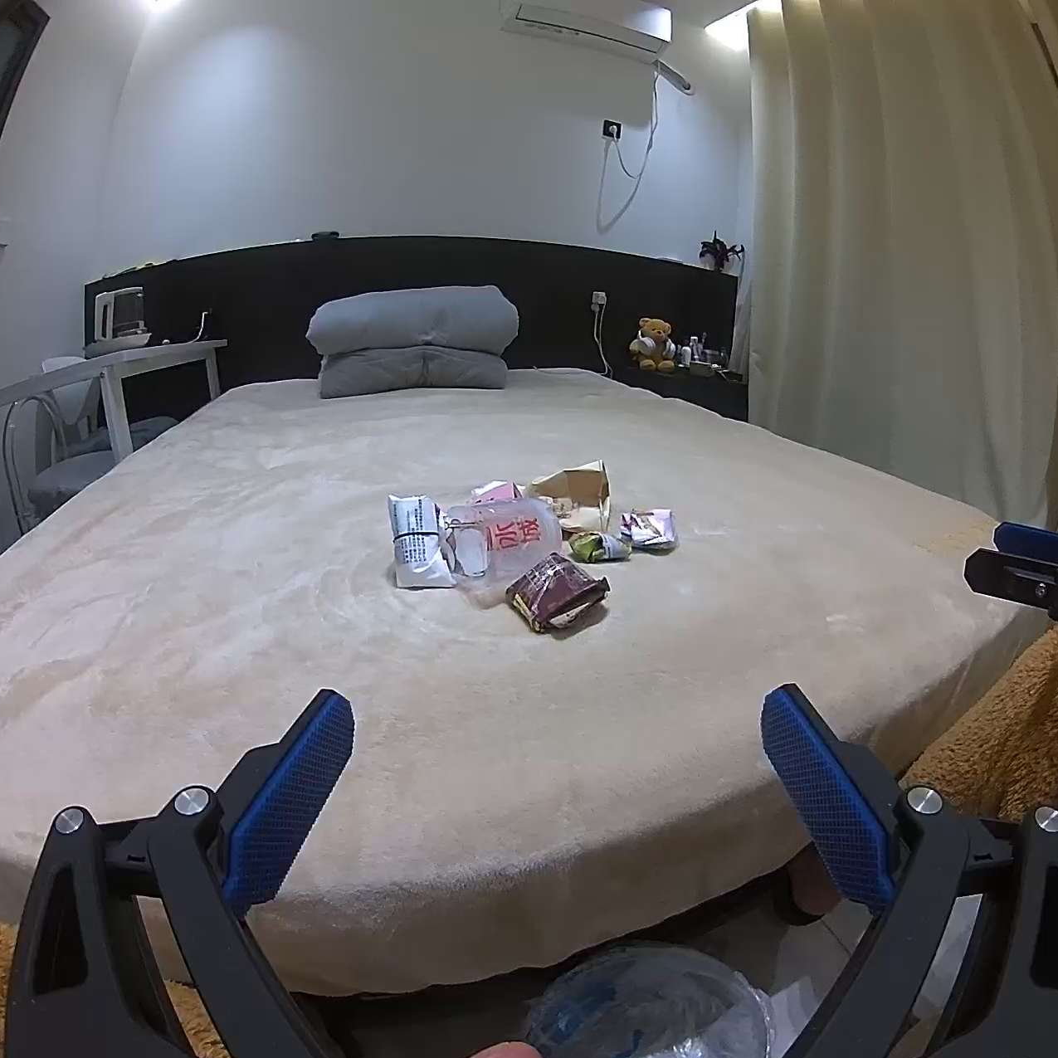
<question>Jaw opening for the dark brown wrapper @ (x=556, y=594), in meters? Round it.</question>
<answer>0.05</answer>
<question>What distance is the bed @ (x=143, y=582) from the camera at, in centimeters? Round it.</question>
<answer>34</answer>
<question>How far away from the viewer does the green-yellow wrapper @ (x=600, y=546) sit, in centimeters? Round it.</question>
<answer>43</answer>
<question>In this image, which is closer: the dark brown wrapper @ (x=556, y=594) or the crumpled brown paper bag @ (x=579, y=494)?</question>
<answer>dark brown wrapper</answer>
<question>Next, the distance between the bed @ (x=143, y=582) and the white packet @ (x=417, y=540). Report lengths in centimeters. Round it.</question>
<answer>26</answer>
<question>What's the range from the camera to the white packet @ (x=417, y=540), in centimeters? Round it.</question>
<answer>39</answer>
